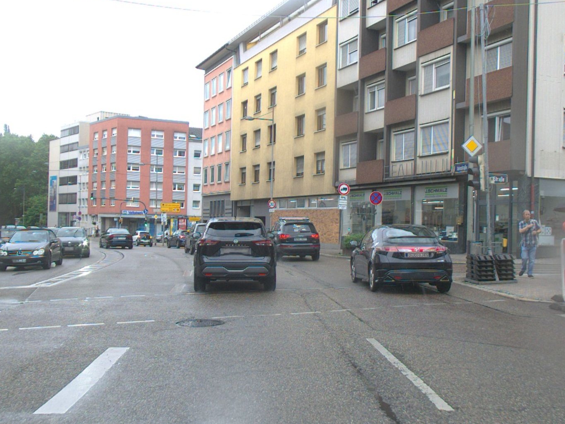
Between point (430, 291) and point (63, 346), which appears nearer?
point (63, 346)

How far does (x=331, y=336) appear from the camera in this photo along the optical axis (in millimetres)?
8901

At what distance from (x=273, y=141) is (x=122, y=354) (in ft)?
133

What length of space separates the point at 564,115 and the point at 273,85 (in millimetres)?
27362

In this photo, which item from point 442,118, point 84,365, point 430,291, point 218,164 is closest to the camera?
point 84,365

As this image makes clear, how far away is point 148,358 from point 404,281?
25.1 feet

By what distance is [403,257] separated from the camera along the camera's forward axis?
14028 millimetres

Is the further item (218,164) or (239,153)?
(218,164)

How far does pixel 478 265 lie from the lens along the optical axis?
1642 cm

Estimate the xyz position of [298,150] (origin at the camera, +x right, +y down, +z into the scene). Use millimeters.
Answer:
(1127, -4154, 47389)

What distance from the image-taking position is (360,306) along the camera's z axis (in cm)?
1206

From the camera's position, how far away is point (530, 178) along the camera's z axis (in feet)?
89.4

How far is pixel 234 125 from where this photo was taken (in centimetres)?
6048

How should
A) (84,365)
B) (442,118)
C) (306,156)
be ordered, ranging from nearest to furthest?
(84,365) → (442,118) → (306,156)

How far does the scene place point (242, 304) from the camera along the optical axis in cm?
1249

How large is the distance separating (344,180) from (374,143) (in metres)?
3.07

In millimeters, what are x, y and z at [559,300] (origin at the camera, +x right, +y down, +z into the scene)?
(5137, 1564, 12488)

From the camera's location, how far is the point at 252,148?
56061 millimetres

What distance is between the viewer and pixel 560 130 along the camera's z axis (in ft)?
92.1

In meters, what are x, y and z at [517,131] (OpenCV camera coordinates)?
(9.56, -3.13, 27.33)

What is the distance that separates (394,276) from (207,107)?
190 ft

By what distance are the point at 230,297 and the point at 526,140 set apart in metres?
18.3

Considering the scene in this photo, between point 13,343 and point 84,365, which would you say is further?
point 13,343
